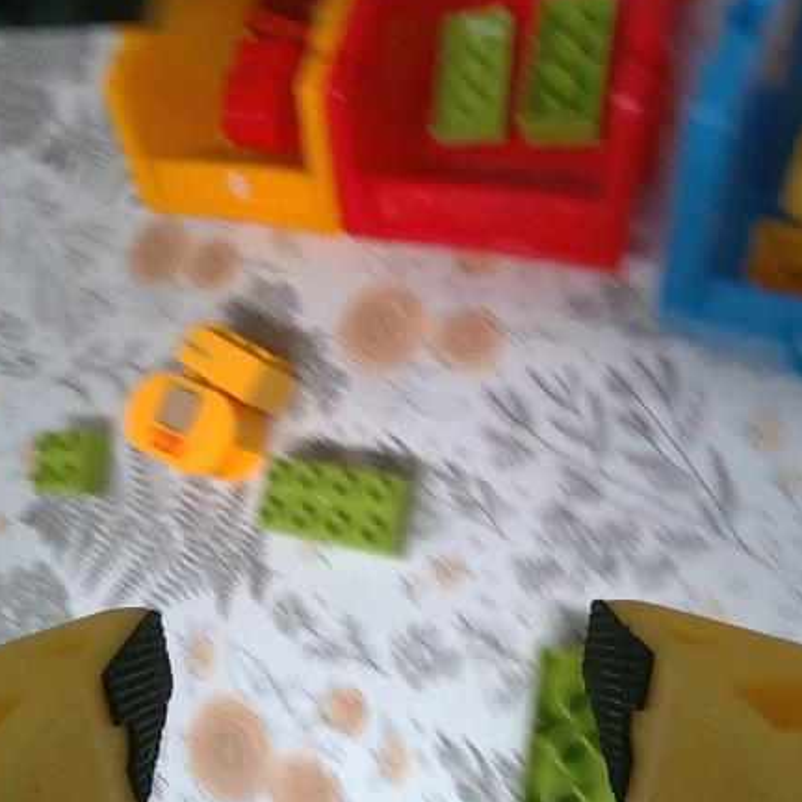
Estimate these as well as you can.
Q: In which direction and by how much should the end effector translate sideways to align with the blue container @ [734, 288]?
A: Right: 0.113 m
Q: Determine how far the end effector tips are from the green lego.
A: Approximately 0.206 m
Q: How far should I advance the hand so its fingertips are level with the blue container?
A: Approximately 0.141 m
